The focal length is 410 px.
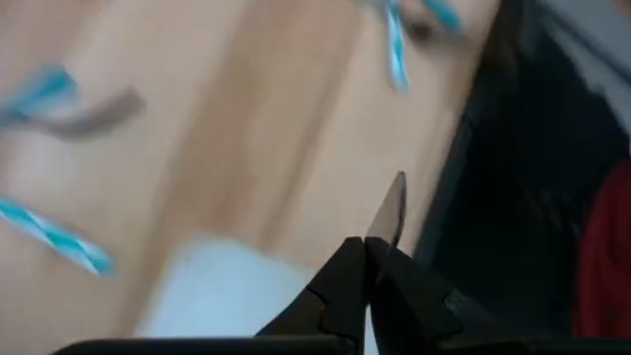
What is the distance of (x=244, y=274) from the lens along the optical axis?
1.093ft

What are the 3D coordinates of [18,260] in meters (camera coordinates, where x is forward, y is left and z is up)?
(0.276, 0.200, -0.056)

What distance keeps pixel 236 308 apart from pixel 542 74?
0.427 metres

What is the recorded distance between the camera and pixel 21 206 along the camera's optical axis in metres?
0.277

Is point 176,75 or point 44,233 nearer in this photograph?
point 44,233

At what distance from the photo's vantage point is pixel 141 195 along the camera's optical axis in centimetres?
30.6

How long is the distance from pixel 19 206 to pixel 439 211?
13.88 inches

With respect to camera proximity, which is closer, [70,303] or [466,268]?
[70,303]

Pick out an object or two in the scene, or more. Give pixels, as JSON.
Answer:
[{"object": "thin silver blade", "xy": [387, 209]}]

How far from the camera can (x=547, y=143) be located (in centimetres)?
47.1

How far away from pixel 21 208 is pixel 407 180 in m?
0.312

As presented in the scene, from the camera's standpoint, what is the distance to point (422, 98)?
0.402m

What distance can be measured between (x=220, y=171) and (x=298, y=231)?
8.3 centimetres

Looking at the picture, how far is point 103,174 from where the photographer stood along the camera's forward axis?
296 mm

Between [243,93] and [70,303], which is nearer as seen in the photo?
[70,303]

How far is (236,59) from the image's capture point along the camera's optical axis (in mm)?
334

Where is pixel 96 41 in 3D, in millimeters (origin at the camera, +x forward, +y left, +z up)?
(296, 157, 97)

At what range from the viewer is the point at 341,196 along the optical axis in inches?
14.47
